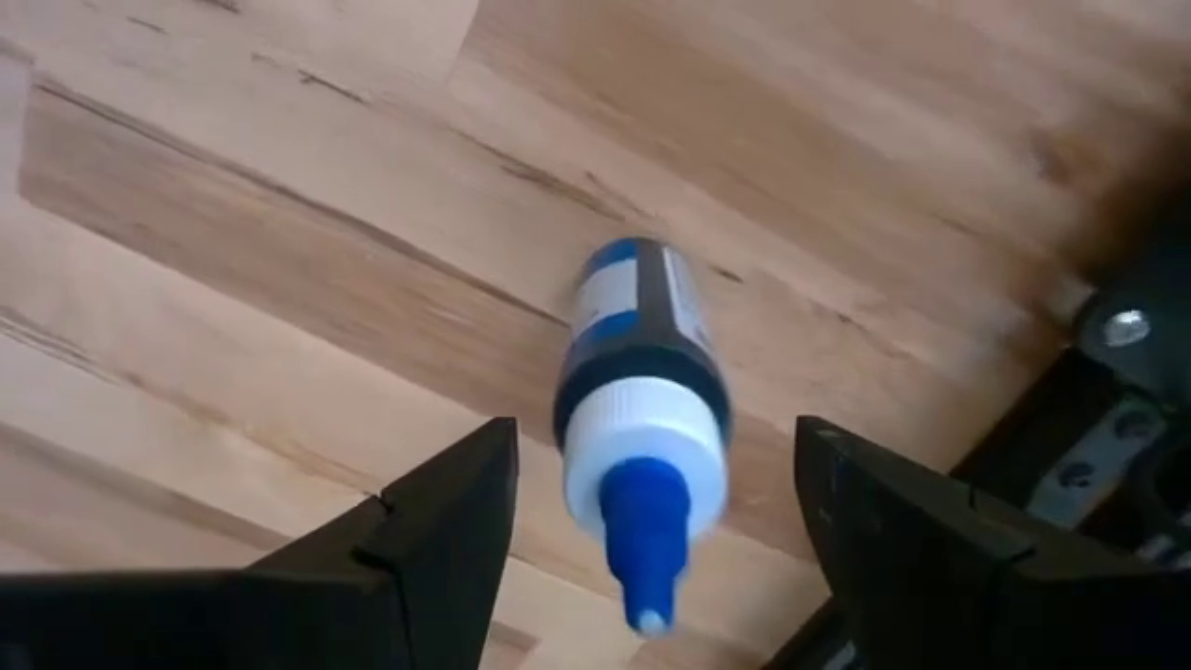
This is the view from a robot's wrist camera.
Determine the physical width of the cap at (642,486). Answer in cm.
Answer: approx. 1.1 centimeters
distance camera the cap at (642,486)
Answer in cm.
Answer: approx. 8.8 centimeters
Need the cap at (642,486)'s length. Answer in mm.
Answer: approx. 25 millimeters
